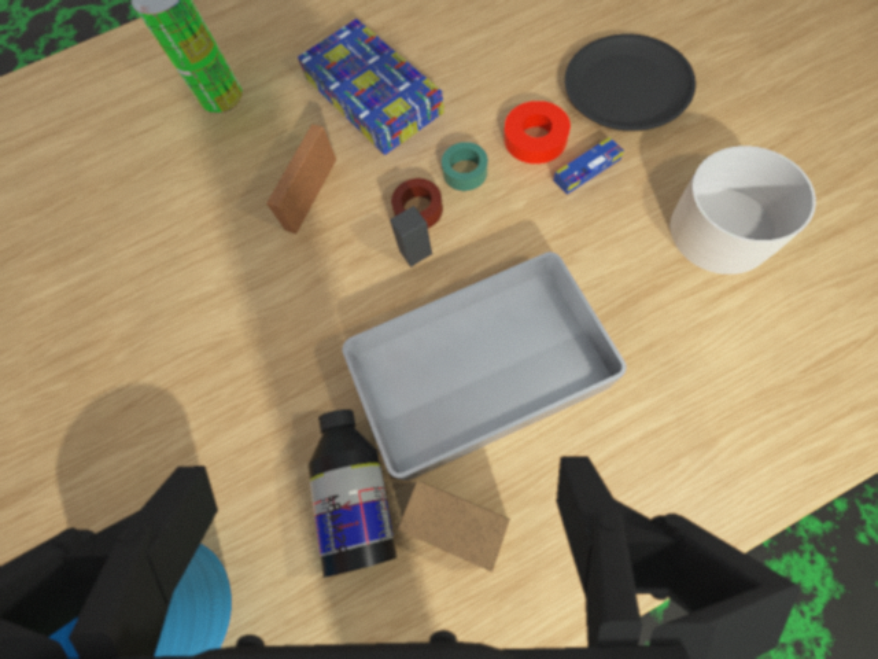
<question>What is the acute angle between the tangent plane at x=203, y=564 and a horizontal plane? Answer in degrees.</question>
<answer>Approx. 89 degrees</answer>
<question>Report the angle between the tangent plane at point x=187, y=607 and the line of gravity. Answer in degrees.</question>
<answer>Approx. 1 degree</answer>
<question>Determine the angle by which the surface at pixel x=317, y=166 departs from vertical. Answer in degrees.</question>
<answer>Approx. 0 degrees</answer>
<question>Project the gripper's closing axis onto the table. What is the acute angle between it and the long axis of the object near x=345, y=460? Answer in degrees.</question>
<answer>Approx. 78 degrees</answer>
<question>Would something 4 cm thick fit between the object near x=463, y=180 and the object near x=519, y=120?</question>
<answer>No</answer>
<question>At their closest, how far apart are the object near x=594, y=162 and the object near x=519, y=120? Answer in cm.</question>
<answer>Approx. 2 cm</answer>
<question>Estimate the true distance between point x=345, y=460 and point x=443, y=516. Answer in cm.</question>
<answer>Approx. 9 cm</answer>
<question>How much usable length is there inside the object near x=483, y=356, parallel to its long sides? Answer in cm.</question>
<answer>Approx. 21 cm</answer>
